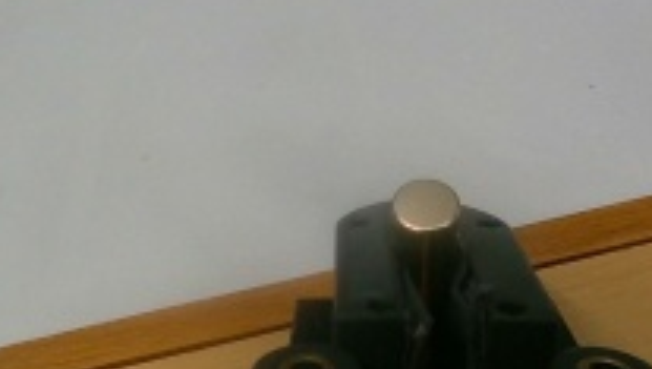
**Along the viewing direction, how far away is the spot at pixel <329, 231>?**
~15.4 cm

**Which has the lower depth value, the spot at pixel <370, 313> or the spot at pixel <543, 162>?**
the spot at pixel <370, 313>

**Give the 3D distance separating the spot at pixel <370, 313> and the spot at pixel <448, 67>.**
~12.4 cm

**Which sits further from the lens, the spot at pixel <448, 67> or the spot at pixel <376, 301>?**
the spot at pixel <448, 67>

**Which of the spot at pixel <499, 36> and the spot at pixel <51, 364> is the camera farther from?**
the spot at pixel <499, 36>

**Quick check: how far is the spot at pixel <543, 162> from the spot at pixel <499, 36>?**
~4.7 cm

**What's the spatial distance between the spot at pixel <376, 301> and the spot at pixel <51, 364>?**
~5.2 cm

